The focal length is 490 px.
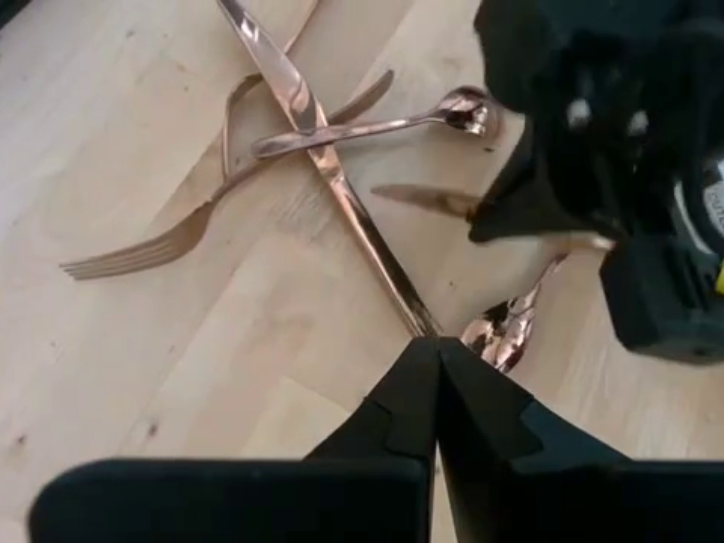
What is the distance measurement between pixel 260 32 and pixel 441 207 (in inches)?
5.56

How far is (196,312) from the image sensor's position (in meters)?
0.243

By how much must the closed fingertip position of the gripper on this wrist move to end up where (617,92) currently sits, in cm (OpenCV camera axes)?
(5.6, -7.2, 2.8)

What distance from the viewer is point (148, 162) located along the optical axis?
0.834 feet

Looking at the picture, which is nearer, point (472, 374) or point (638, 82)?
point (472, 374)

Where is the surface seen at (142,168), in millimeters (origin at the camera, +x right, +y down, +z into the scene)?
(-110, -52, 253)

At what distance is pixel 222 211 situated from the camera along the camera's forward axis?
10.09 inches

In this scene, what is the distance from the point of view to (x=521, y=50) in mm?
139

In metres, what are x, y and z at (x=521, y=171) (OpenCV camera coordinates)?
(0.071, -0.045, 0.214)

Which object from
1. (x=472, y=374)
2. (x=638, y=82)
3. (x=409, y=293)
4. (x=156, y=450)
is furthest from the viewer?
(x=409, y=293)

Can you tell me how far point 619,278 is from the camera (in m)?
0.143

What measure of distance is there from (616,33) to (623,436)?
0.782ft

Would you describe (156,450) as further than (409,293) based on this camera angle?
No

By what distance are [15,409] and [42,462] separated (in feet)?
0.084

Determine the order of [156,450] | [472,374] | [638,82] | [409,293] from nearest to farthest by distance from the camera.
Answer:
[472,374] < [638,82] < [156,450] < [409,293]

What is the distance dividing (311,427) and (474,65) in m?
0.242

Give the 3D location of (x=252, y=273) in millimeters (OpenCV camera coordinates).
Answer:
(-55, 1, 253)

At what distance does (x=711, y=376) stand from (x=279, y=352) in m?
0.273

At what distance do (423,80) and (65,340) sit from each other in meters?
0.239

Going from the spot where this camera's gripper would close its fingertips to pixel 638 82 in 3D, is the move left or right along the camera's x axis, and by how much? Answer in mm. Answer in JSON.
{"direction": "right", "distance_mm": 61}

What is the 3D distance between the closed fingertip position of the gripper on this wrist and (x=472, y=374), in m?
0.027

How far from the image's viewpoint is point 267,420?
0.238 meters

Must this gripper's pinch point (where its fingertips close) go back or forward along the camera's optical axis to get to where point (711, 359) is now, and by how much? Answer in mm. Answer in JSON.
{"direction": "forward", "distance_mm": 35}

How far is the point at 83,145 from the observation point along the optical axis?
0.249 metres

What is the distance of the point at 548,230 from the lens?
0.698 feet

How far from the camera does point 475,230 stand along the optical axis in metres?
0.244
